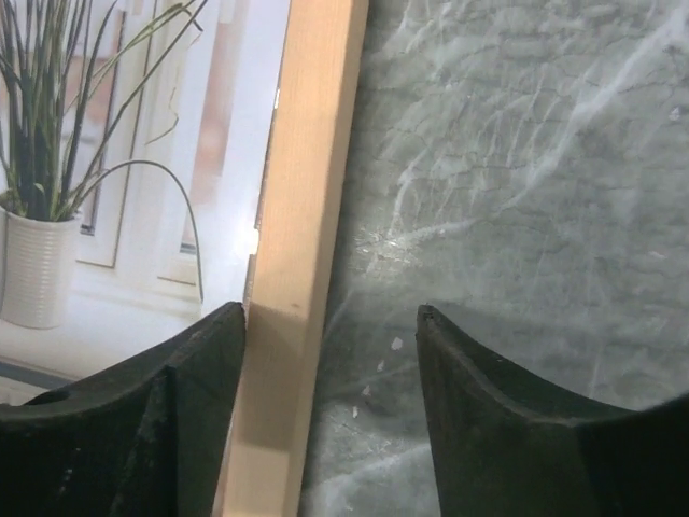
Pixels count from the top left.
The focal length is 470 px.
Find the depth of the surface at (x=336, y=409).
170 millimetres
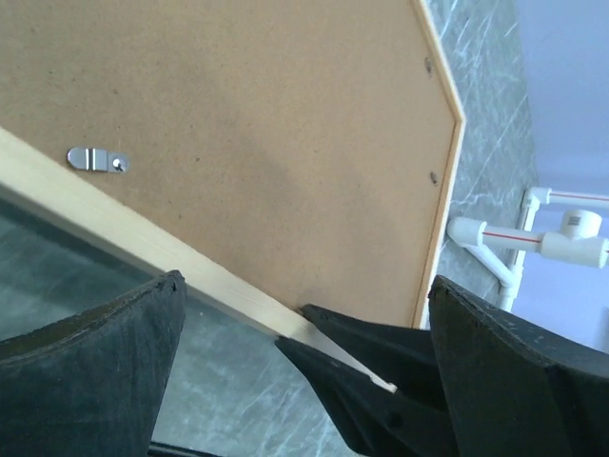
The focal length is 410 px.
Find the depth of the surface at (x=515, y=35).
637 millimetres
